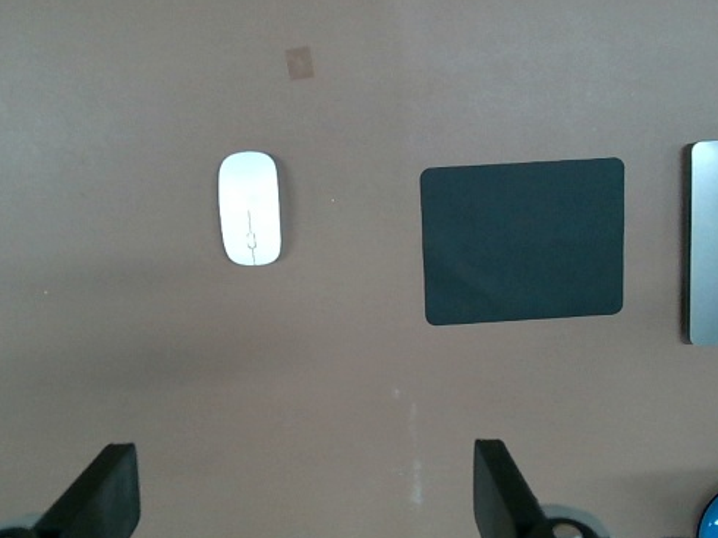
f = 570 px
**Need depth of the white mouse near 249,211 from the camera. Use centimeters. Answer in a sentence.**
The depth is 56.0cm.

**Is the width of the white mouse near 249,211 above 2.7cm?**
Yes

**How long is the white mouse near 249,211 physically (centimeters)? Tell me briefly.**
around 11.2cm

